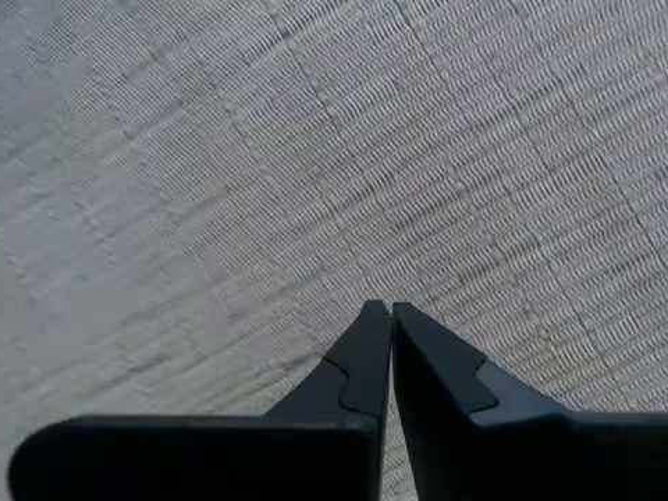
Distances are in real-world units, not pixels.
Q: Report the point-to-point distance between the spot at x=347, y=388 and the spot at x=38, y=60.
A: 14.9 cm
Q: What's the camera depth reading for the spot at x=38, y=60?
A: 14.7 cm
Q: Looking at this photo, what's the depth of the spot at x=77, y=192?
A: 14.6 cm
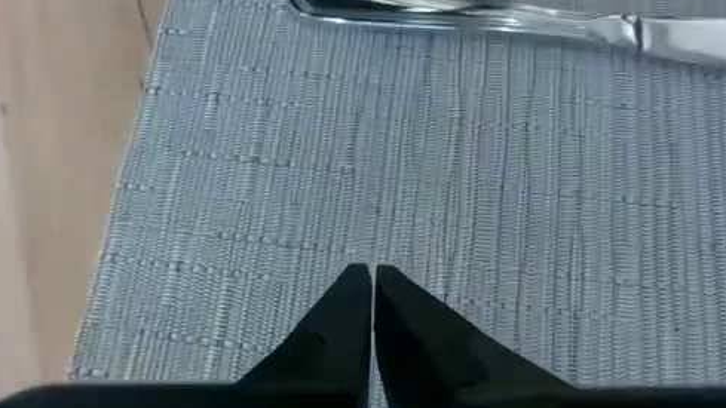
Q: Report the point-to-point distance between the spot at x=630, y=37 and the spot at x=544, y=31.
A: 2.7 cm
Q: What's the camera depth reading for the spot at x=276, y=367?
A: 6.1 cm
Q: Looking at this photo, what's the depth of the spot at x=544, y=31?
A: 16.0 cm
